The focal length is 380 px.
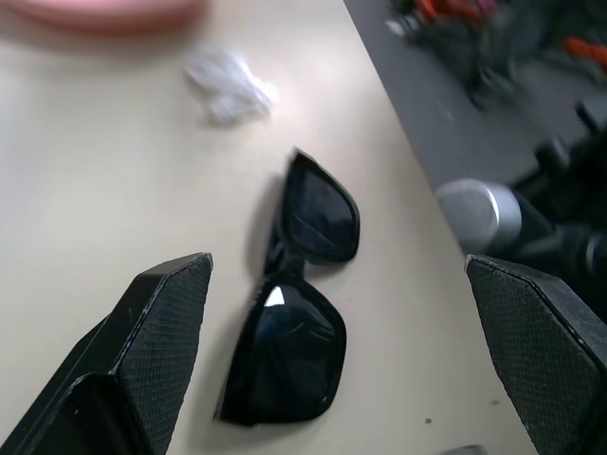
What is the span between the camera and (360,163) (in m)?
0.24

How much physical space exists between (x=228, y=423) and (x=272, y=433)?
0.02 m

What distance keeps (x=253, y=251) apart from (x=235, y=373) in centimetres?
6.4

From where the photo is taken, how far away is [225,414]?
0.508ft

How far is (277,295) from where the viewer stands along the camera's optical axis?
0.18 meters

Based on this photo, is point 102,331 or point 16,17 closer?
point 102,331

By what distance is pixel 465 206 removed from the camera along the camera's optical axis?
0.40 m

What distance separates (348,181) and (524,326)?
0.17 m

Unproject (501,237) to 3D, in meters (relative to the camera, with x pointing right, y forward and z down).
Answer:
(0.196, 0.369, 0.009)

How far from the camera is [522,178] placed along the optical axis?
0.62 metres

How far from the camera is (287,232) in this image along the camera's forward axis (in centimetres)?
19.7

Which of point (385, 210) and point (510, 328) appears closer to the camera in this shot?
point (510, 328)

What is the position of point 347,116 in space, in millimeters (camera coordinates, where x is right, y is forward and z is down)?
(31, 263, -79)

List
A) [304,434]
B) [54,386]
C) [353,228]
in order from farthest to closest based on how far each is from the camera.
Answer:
1. [353,228]
2. [304,434]
3. [54,386]

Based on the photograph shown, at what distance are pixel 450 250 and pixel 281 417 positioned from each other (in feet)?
0.44

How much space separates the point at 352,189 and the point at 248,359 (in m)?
0.12

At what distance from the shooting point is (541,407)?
0.07m

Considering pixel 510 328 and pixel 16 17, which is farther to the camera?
pixel 16 17

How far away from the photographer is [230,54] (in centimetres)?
26.7

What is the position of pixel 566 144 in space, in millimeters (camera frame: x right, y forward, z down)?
(364, 512, -117)

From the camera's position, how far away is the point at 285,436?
0.518ft

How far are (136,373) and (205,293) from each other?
0.134ft

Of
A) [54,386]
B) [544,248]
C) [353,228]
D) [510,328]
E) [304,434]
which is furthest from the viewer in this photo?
[544,248]
